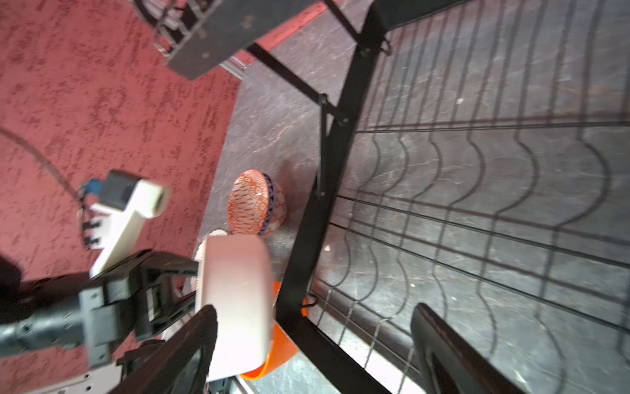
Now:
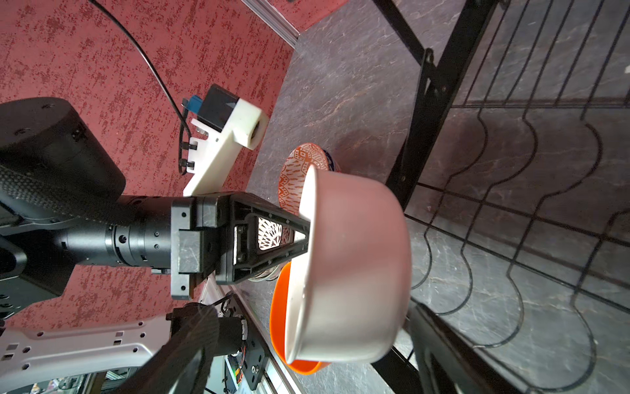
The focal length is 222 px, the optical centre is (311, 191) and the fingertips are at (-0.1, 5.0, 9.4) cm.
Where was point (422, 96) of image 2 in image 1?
[326, 129]
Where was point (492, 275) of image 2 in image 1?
[393, 263]
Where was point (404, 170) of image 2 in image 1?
[322, 187]
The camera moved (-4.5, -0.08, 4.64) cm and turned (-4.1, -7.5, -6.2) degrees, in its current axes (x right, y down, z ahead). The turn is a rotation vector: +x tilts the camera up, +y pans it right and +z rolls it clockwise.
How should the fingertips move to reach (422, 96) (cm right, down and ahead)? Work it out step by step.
In image 1: (326, 129)
Lens distortion: small
With the camera's turn undone = (326, 129) rotated by (4.1, 7.5, 6.2) degrees = (364, 114)
Disparity in x = 364 − 422 = -58 px
Pixels from centre = 364 − 311 = 53 px
Depth = (focal length × move right − pixels from centre × move ahead) ÷ disparity = (222 × (-4.5) − 53 × 4.64) ÷ (-58) = (-999 − 245.92) ÷ (-58) = -1244.92 ÷ (-58) = 21.5 cm
Right of the camera ≈ 10.9 cm
Down from the camera ≈ -8.6 cm
Offset = (right, down, depth) − fingertips = (10.9, -8.6, 21.5) − (-0.1, 5.0, 9.4) = (11.0, -13.6, 12.1) cm
Between the fingers? no
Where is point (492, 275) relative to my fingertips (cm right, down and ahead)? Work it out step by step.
In image 1: (393, 263)
Lens distortion: small
With the camera's turn undone = (393, 263) rotated by (4.1, 7.5, 6.2) degrees = (418, 260)
Disparity in x = 418 − 492 = -74 px
Pixels from centre = 418 − 311 = 107 px
Depth = (focal length × move right − pixels from centre × move ahead) ÷ disparity = (222 × (-4.5) − 107 × 4.64) ÷ (-74) = (-999 − 496.48) ÷ (-74) = -1495.48 ÷ (-74) = 20.2 cm
Right of the camera ≈ 16.5 cm
Down from the camera ≈ 7.3 cm
Offset = (right, down, depth) − fingertips = (16.5, 7.3, 20.2) − (-0.1, 5.0, 9.4) = (16.6, 2.3, 10.8) cm
Between the fingers? no
